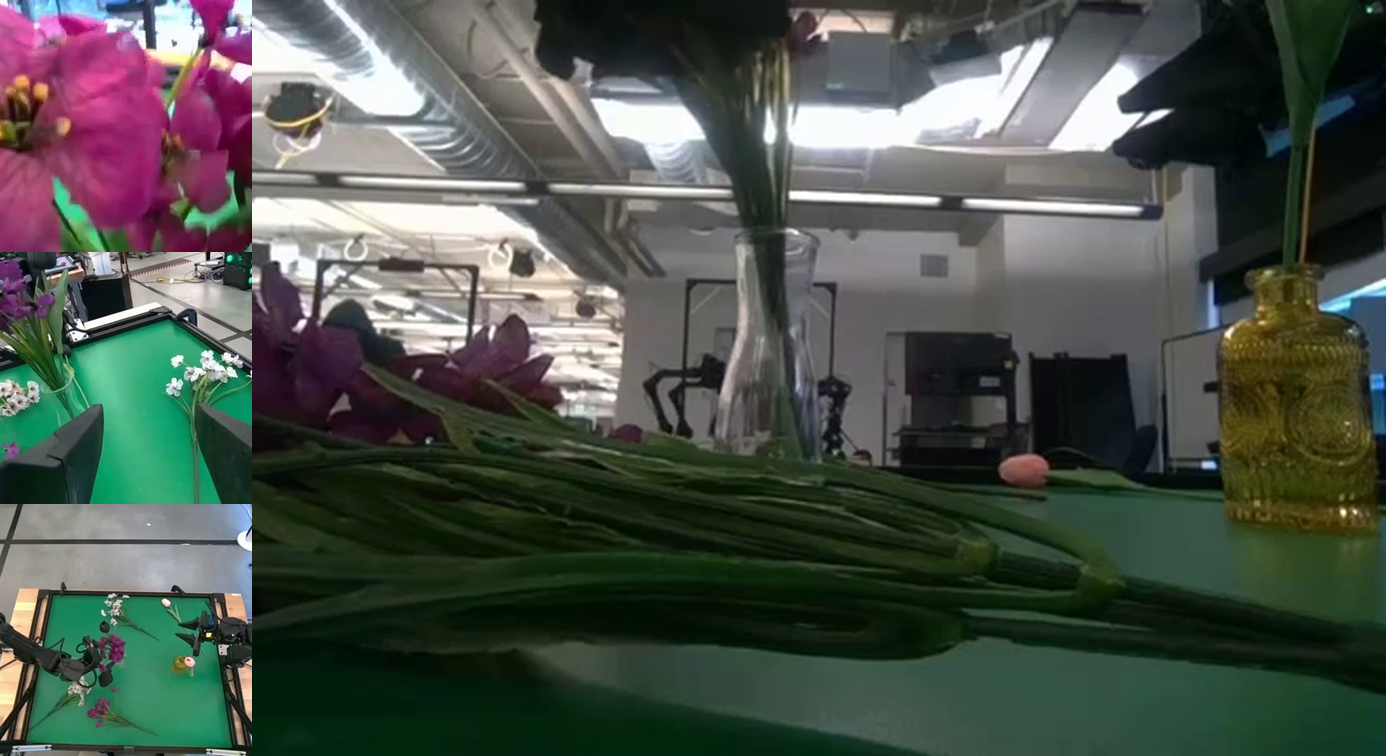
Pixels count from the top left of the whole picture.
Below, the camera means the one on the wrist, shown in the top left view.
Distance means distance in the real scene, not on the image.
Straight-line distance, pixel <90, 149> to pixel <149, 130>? 12 mm
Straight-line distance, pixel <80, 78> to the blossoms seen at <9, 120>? 17 mm
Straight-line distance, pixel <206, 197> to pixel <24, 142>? 45 mm
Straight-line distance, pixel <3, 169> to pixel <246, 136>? 59 mm
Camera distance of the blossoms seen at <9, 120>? 73 mm
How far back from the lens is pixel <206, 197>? 90 mm
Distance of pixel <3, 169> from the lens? 67 mm
